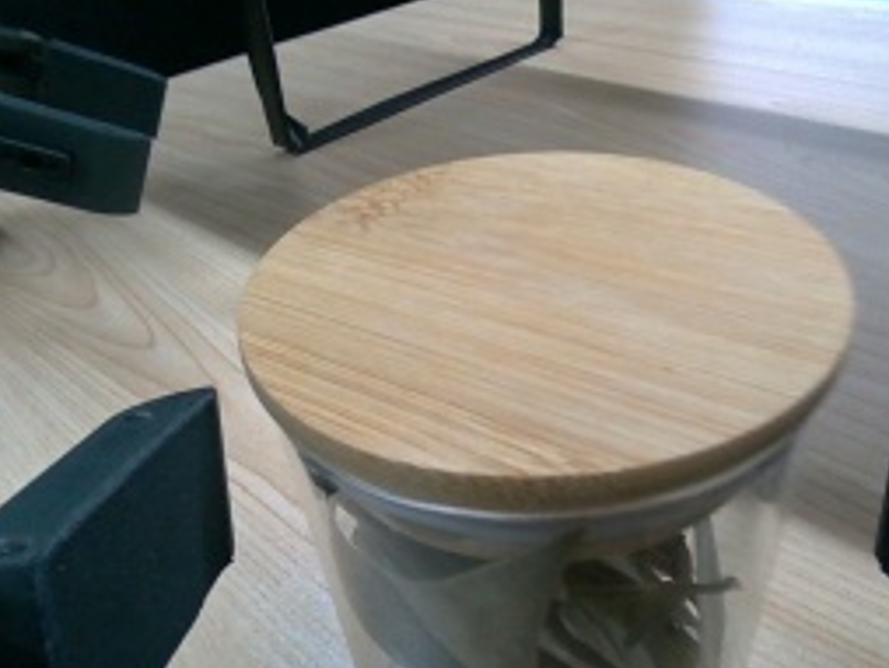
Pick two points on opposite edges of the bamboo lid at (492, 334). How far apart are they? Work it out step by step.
Physical size ≈ 6.3 cm
Endpoints: (239, 334), (848, 334)
Size in the image = 848 - 239 = 609 px
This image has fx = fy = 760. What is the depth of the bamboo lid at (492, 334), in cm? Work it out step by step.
Distance = focal length * physical size / size in the image = 760 * 6.3 / 609 = 7.9 cm
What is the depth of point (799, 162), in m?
0.30
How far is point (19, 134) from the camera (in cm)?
19.2
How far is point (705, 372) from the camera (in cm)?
7.1
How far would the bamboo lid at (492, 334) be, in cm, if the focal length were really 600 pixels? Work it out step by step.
Distance = focal length * physical size / size in the image = 600 * 6.3 / 609 = 6.2 cm
